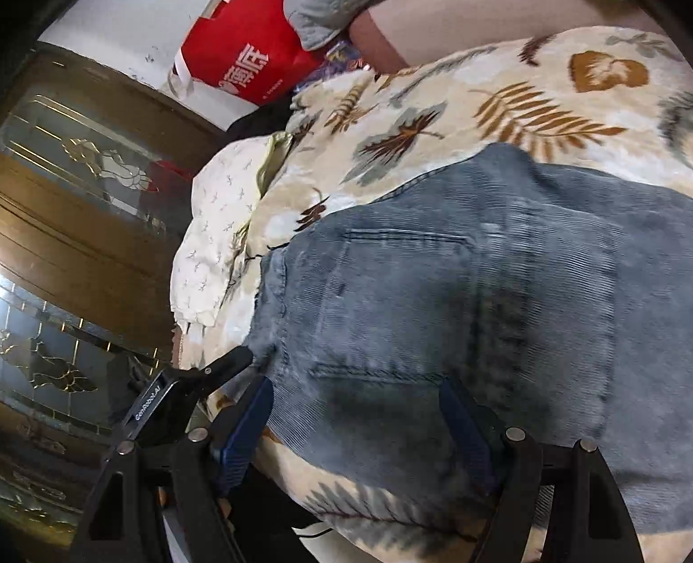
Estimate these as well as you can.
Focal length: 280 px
Question: If you stretched a string from point (306,383) straight to point (356,188), how long would it be?
Answer: Approximately 21.8 cm.

Question: If you stretched a string from point (304,491) straight to point (390,452), how long would it be?
Answer: Approximately 13.0 cm.

Question: If you stretched a string from point (523,204) straight to point (428,528), how long would it be?
Answer: Approximately 21.5 cm.

